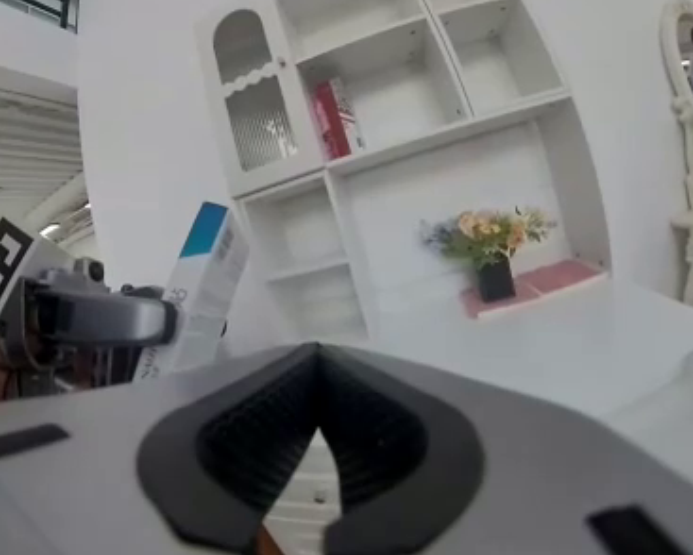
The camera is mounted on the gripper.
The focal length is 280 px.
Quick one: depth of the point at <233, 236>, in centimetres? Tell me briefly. Seen from the camera, the point at <233, 236> lies at a depth of 19.3 centimetres.
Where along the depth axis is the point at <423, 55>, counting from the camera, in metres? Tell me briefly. The point at <423, 55> is at a depth of 0.723 metres.
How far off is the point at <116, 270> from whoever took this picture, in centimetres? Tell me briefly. The point at <116, 270> lies at roughly 127.7 centimetres from the camera.
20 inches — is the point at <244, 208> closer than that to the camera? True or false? false
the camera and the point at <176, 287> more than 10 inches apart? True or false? false
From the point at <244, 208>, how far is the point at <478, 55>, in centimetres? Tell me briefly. The real-world distance between the point at <244, 208> and the point at <478, 55> is approximately 93.4 centimetres.
